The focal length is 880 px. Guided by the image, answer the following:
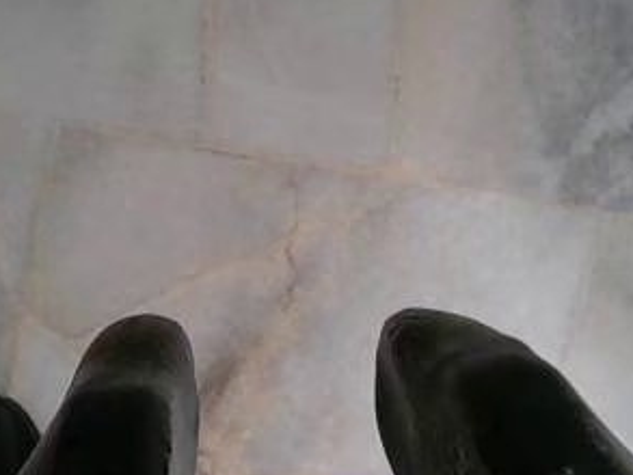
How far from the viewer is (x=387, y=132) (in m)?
0.70

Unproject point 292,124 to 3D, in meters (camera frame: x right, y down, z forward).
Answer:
(-0.021, -0.088, 0.687)

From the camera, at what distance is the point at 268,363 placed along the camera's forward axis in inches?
25.89

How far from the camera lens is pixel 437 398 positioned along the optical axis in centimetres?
8.1

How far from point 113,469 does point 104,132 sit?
623 mm

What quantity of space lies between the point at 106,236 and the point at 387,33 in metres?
0.28

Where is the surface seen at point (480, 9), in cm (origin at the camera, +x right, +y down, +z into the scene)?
(12.8, -18.1, 72.7)

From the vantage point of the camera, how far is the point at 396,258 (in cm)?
68.7

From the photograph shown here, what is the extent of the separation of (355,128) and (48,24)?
254 millimetres

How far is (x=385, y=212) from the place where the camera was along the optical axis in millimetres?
690

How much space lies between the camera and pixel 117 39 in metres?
0.67

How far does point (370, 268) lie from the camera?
26.86 inches

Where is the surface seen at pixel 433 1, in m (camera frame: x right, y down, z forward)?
(0.090, -0.188, 0.721)

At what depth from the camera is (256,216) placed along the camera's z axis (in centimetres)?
67.2

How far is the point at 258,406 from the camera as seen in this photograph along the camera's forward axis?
65.1 centimetres

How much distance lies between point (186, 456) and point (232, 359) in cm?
58.4

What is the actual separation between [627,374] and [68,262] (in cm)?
44.3

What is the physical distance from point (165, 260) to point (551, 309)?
0.30 meters
